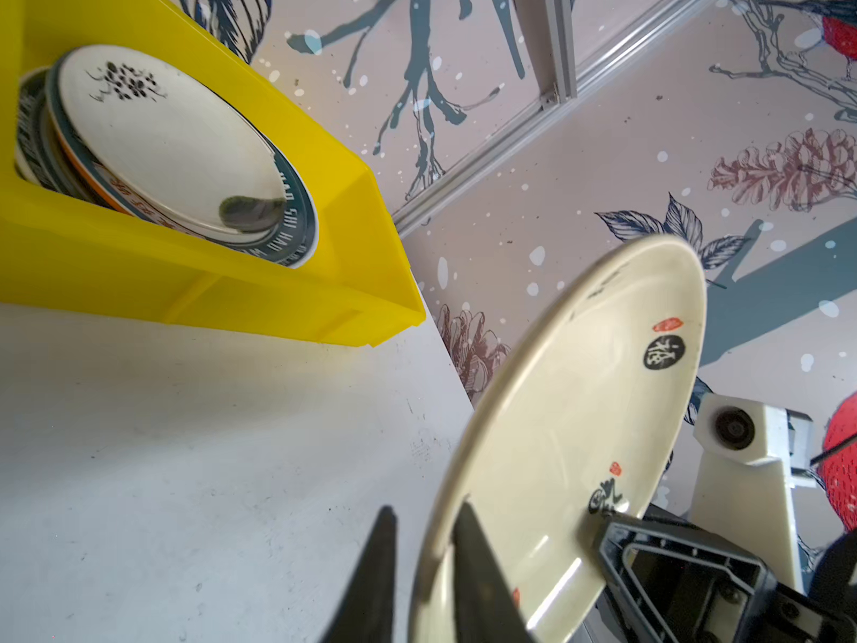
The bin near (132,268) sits 20.7 cm from the camera.
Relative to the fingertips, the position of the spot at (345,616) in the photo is lower.
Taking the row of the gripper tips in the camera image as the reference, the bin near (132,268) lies above it.
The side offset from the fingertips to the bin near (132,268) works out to 16.6 cm to the left.
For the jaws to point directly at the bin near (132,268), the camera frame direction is up.
